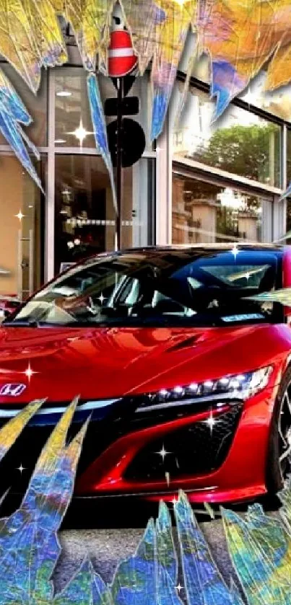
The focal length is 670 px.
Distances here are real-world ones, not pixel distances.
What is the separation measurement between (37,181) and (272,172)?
2936mm

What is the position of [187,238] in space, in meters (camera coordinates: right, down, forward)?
(0.26, -0.40, 4.22)

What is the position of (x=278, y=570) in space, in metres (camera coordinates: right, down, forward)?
(0.29, 0.59, 1.49)

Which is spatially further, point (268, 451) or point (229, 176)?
point (229, 176)

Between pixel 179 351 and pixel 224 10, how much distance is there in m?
1.74

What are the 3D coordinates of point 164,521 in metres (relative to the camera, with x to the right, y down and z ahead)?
(0.05, 0.53, 1.64)

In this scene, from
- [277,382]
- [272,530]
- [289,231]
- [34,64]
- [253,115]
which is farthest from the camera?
[34,64]

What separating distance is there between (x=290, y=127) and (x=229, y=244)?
751mm

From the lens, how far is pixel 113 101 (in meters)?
3.82

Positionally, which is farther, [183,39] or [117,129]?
[117,129]

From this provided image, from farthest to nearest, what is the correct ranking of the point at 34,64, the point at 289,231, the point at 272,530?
the point at 34,64 > the point at 289,231 > the point at 272,530

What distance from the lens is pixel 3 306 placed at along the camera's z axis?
3.22 meters

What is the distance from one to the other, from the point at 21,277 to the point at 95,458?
14.2ft

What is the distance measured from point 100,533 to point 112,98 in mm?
2781

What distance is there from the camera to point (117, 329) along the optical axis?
2.20 meters

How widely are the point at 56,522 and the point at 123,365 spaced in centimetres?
44

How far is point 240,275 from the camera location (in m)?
2.38

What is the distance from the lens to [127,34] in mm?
3385

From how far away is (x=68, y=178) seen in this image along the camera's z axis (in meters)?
6.25

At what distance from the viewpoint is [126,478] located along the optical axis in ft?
5.62

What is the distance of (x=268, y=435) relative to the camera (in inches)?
72.7

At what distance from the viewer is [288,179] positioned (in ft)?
9.62

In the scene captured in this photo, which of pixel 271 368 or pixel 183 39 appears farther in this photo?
pixel 183 39
